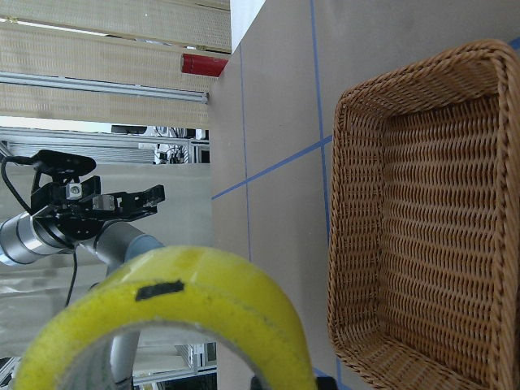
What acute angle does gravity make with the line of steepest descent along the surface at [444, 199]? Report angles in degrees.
87°.
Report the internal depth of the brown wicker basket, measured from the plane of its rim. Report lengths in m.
0.060 metres.
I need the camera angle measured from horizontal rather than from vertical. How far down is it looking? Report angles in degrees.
21°.
